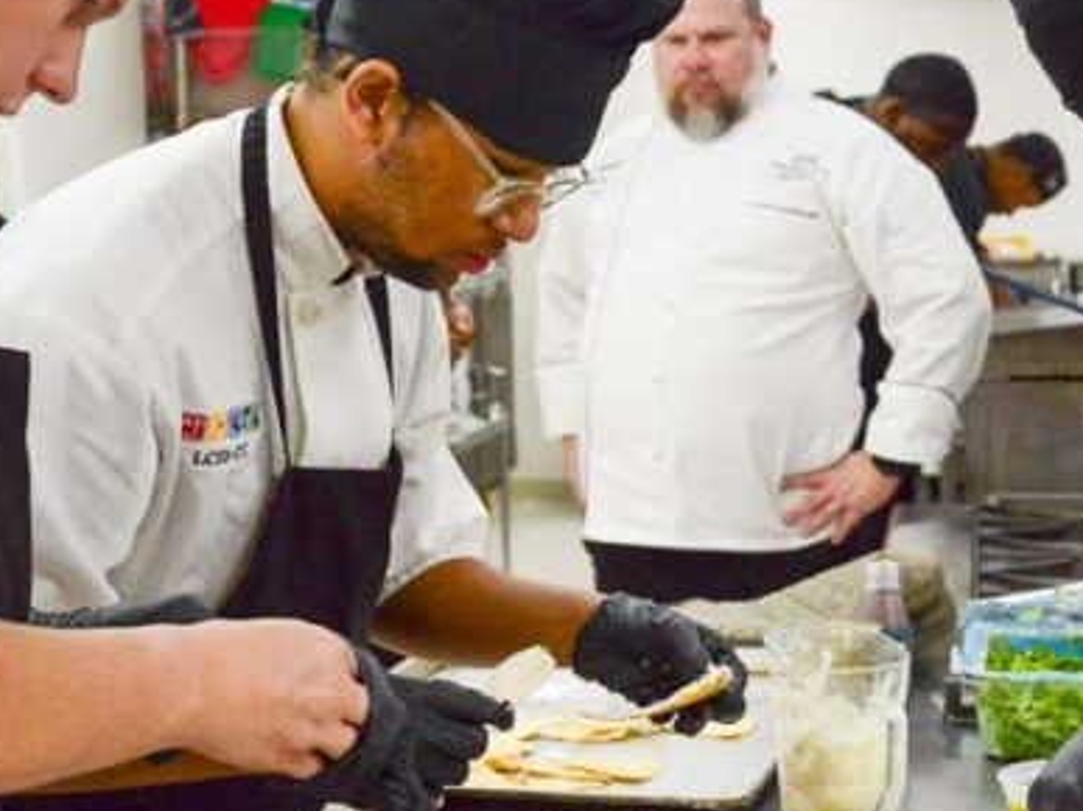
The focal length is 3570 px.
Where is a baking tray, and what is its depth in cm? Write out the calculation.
Location: (661, 795)
Endpoints: (449, 792), (770, 767)
Span in the image = sqrt((770 - 449)^2 + (792 - 767)^2) = 322 px
Real span ≈ 25.0 cm
Depth = focal length * real span / span in the image = 3570 * 25.0 / 322 = 277.2 cm
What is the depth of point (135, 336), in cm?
249.7
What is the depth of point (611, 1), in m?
2.559
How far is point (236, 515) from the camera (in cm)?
261.5
